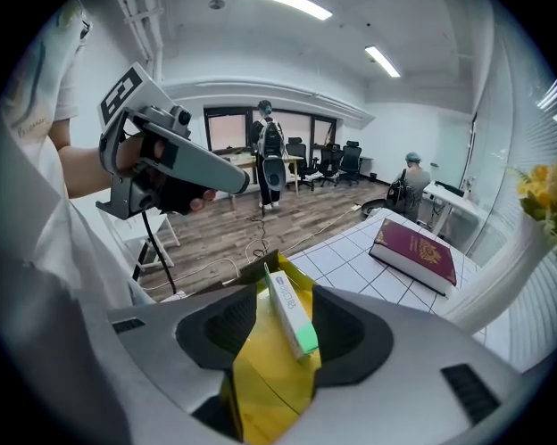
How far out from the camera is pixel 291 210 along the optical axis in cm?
214.5

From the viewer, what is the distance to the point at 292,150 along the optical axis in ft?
9.152

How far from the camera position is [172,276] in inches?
41.45

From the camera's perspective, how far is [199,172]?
0.097m

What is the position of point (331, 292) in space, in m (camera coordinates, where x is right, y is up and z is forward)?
(0.034, -0.045, 0.077)

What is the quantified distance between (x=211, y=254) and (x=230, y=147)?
2.272 m

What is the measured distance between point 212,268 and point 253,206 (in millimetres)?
1317

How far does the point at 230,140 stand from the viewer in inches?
96.70

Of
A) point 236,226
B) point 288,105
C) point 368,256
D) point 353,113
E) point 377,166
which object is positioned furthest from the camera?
point 377,166

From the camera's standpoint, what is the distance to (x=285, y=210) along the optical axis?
2148mm

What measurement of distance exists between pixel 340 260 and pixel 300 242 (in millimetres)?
1221

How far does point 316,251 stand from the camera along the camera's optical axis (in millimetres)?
313

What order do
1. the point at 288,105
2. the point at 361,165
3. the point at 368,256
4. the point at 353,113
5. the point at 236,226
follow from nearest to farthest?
1. the point at 368,256
2. the point at 236,226
3. the point at 288,105
4. the point at 353,113
5. the point at 361,165

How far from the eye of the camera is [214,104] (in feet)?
6.041

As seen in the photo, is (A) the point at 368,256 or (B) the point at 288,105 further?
(B) the point at 288,105

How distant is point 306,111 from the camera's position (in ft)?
8.607

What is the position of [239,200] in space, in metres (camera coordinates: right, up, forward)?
(-0.744, 0.427, 2.515)

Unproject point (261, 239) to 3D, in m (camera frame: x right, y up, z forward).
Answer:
(-0.191, -0.196, 1.546)

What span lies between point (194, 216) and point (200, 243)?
2.612 feet

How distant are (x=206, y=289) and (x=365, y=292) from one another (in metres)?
0.276

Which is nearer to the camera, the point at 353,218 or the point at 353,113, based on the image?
the point at 353,218

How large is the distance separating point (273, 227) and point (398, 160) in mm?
3901

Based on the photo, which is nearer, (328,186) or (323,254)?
(323,254)
